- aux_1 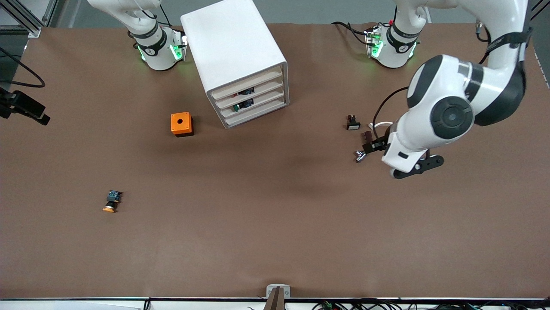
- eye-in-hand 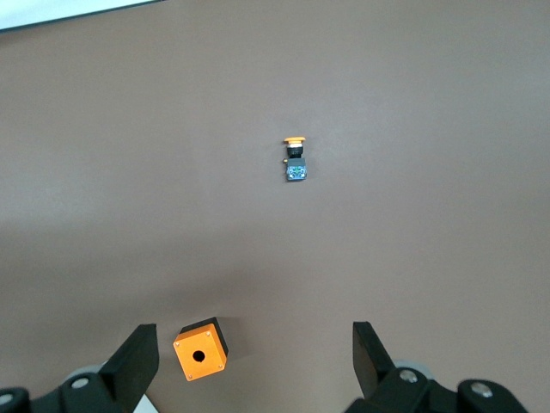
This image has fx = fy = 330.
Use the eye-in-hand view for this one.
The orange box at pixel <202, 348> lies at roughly 592mm from the camera.
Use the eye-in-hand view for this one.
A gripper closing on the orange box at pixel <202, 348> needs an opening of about 84mm.
